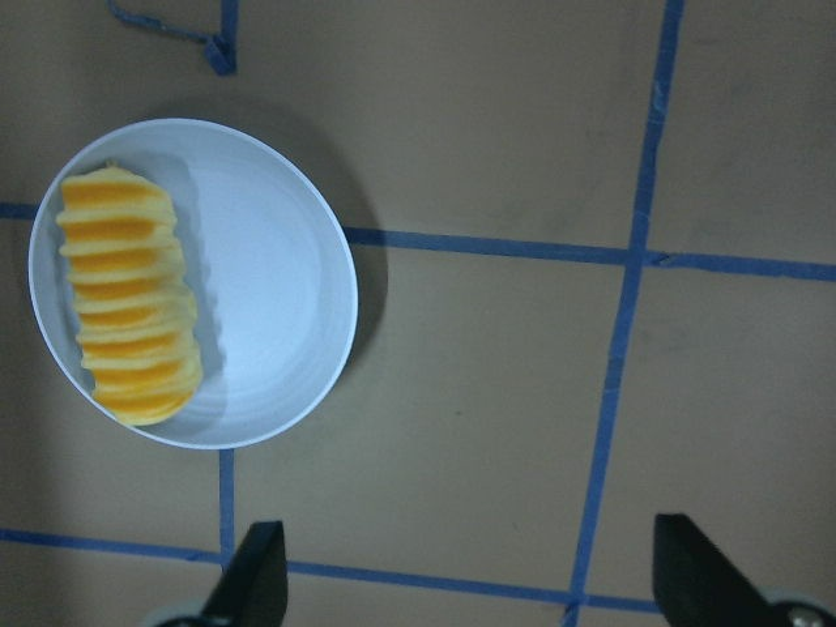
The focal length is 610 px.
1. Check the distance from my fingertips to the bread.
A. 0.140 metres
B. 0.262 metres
B
